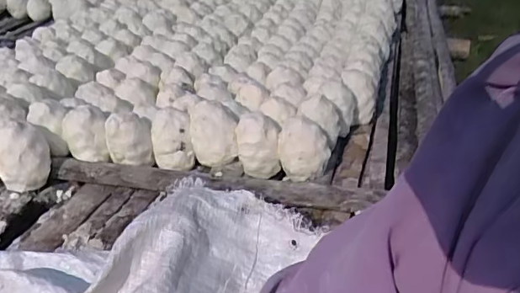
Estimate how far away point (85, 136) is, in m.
0.846
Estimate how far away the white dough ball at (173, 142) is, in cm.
89.2
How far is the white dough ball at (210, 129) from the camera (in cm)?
88.1
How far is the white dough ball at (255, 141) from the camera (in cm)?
87.7
